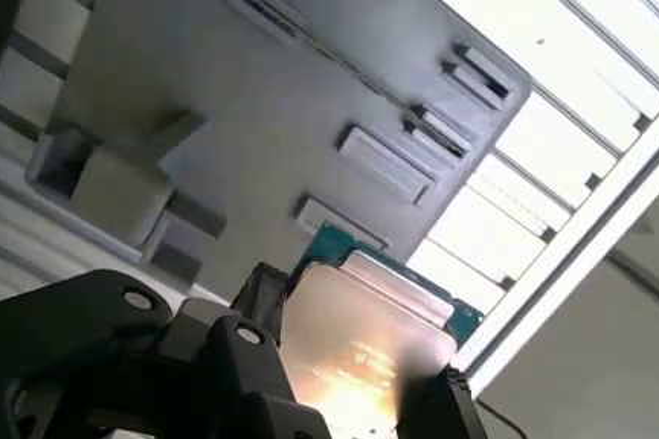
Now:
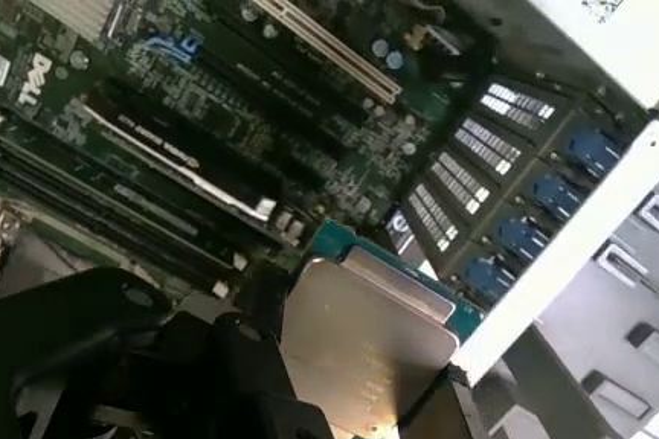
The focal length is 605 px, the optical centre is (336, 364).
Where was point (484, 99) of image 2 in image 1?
out of view
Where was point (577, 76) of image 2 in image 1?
out of view
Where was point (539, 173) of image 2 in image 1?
out of view
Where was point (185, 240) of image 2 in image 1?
out of view
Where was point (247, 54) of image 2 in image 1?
out of view
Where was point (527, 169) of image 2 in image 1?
out of view
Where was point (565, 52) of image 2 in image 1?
out of view
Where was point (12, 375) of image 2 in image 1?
on the gripper
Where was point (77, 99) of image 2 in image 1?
out of view
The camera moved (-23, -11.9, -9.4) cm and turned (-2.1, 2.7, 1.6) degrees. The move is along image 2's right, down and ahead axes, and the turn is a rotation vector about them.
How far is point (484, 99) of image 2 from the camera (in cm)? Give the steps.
Same point in image 1: out of view, so can't triangulate
Depth: about 30.8 cm
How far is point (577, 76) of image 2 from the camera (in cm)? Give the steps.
Same point in image 1: out of view, so can't triangulate
Depth: about 21.6 cm
